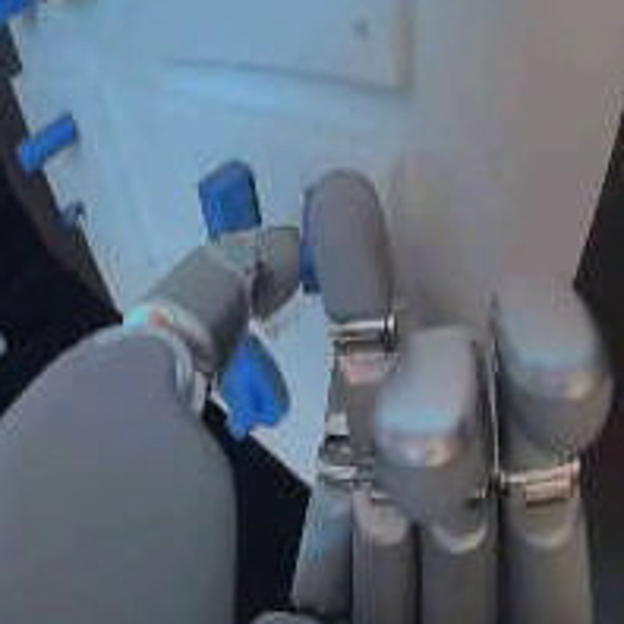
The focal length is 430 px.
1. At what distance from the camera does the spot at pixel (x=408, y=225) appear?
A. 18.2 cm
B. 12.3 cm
B
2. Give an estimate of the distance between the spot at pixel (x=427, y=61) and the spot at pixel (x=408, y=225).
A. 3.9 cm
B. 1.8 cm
A
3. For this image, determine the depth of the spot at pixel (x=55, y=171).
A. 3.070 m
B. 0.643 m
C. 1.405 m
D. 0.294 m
D
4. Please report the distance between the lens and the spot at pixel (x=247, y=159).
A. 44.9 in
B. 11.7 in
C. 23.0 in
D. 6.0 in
D
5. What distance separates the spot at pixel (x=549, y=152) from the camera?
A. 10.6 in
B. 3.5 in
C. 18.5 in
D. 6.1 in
B
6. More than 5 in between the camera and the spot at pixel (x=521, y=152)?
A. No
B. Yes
A
